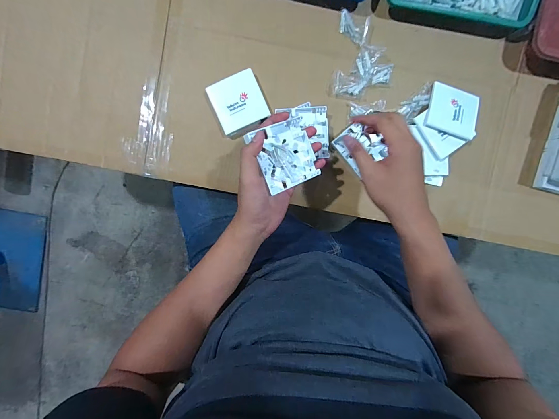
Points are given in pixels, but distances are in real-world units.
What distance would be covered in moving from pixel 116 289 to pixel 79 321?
0.761ft

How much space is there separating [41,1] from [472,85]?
0.77 m

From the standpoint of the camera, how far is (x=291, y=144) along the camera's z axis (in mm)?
389

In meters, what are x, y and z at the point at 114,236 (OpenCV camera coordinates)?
(-0.750, 0.123, 1.250)

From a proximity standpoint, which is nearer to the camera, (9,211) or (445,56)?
(445,56)

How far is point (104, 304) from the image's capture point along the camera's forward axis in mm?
1273

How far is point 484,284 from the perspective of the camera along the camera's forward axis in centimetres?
132.2

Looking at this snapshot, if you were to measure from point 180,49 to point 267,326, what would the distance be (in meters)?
0.47

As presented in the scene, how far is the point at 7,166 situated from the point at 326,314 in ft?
5.23

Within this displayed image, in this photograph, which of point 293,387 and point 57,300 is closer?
point 293,387

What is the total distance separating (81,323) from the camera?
1.28 metres

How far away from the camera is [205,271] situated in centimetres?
36.1

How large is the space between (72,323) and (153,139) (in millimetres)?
1239

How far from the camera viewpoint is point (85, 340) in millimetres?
1294

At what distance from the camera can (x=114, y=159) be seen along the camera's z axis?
1.628ft

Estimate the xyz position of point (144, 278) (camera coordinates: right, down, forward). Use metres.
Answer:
(-0.624, 0.318, 1.276)

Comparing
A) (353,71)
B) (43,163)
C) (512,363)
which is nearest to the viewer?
(512,363)

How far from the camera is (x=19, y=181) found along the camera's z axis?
1235 mm

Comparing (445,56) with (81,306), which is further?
(81,306)

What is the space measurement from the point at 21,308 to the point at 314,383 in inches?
67.00

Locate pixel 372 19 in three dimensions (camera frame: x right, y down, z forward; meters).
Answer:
(0.155, -0.318, 0.462)

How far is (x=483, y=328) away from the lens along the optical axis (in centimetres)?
34.6

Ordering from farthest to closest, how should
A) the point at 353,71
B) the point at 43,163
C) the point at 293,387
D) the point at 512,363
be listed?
the point at 43,163 > the point at 353,71 > the point at 512,363 > the point at 293,387
